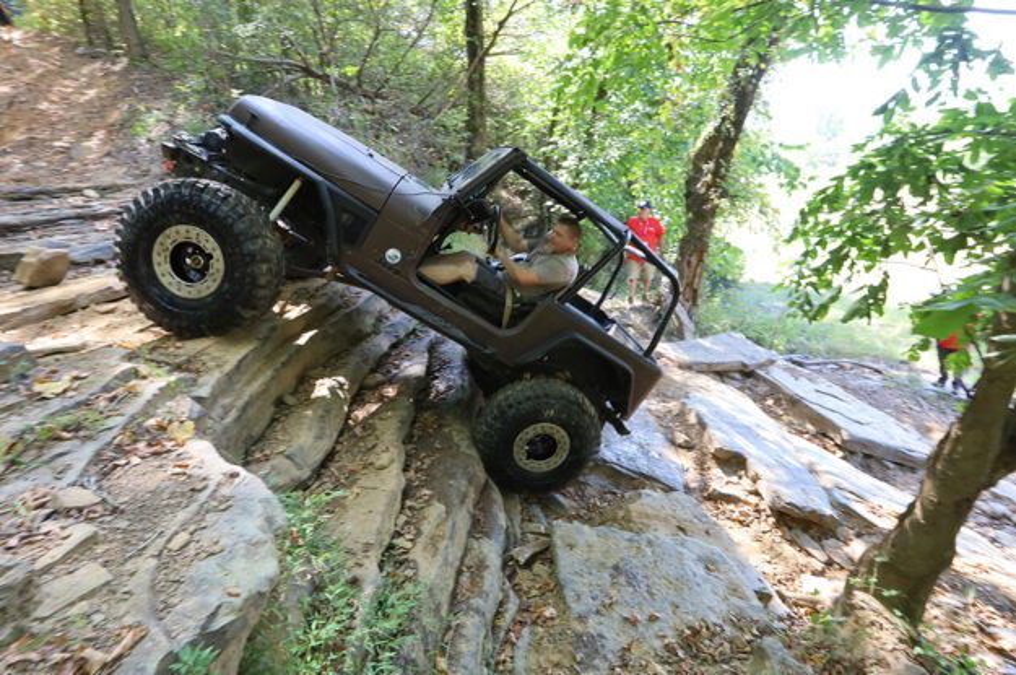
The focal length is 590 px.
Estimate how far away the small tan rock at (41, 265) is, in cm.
381.6
